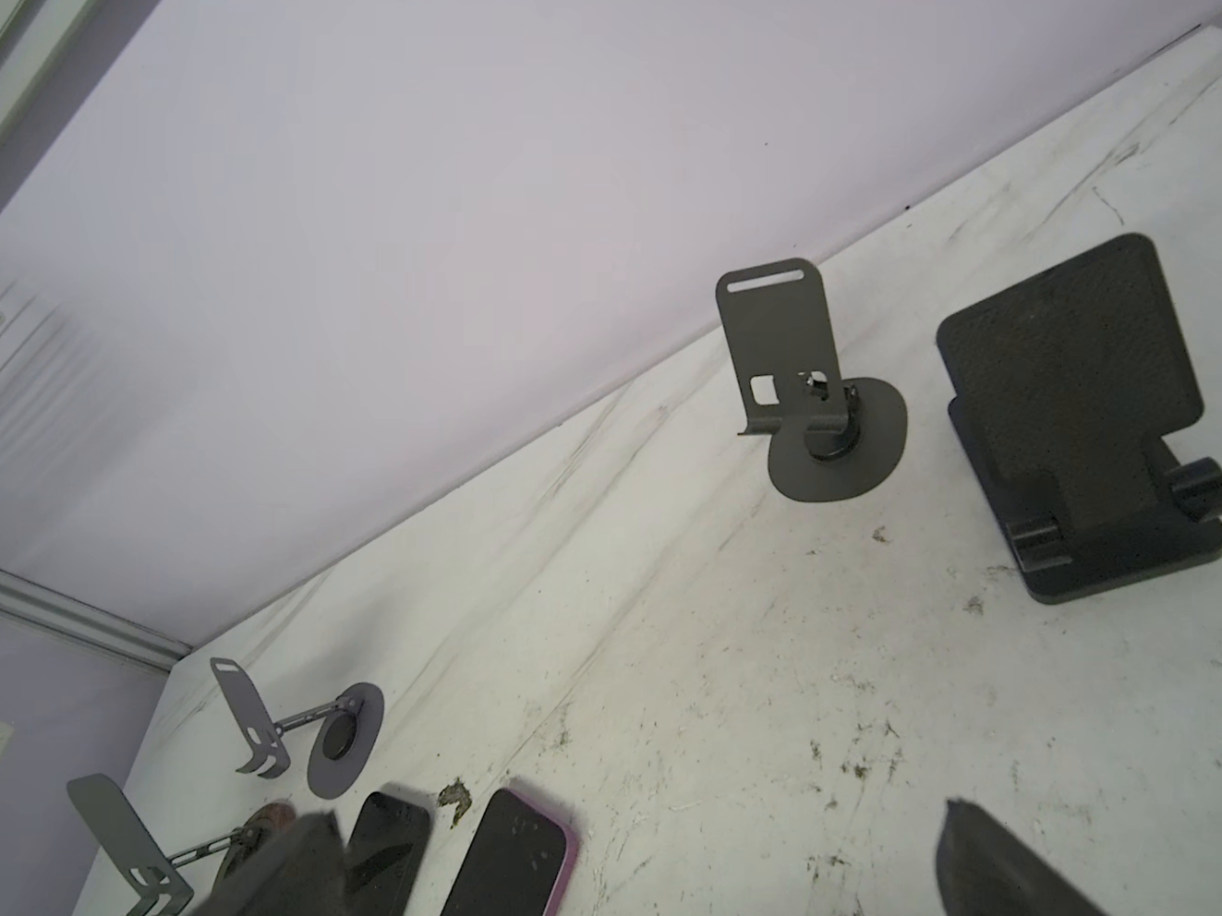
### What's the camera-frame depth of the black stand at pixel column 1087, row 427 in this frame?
22.6 cm

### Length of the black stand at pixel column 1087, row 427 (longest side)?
12.5 cm

